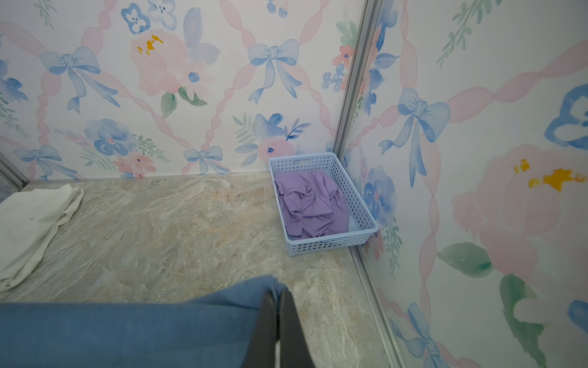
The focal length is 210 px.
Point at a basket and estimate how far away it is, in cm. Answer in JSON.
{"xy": [301, 162], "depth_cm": 77.9}
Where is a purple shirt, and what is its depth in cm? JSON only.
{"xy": [313, 201], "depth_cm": 69.3}
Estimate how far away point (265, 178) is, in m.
0.81
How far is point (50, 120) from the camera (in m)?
0.65
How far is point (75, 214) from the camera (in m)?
0.66
